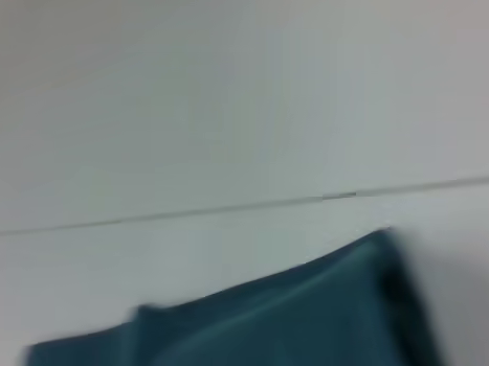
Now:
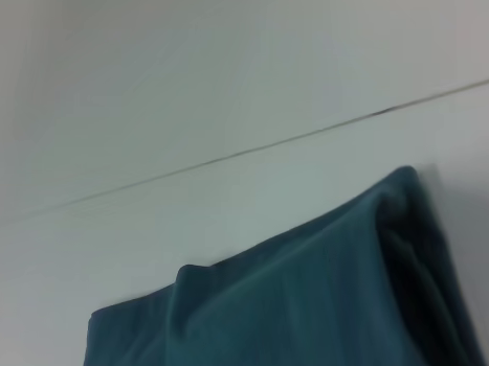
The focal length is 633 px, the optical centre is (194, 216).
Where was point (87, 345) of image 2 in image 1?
out of view
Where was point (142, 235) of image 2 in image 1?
[96, 266]
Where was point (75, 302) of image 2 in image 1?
[12, 331]
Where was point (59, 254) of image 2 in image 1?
out of view
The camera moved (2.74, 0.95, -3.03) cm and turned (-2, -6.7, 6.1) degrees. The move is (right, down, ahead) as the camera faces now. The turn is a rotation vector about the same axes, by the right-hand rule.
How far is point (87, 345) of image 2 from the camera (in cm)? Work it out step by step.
In image 1: out of view, so can't triangulate
Depth ≈ 48.9 cm
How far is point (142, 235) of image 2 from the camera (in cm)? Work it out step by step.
In image 1: (96, 266)
Lens distortion: small
Without the rotation = (96, 266) rotated by (2, 6.7, -6.1) degrees = (175, 250)
Disparity in x = 175 - 142 = 33 px
Pixels from centre = 175 - 194 = -19 px
Depth = (focal length · move right - pixels from centre · move ahead) / disparity = (633 · 2.74 - (-19) · (-3.03)) / 33 = (1734.42 - 57.57) / 33 = 1676.85 / 33 = 50.8 cm
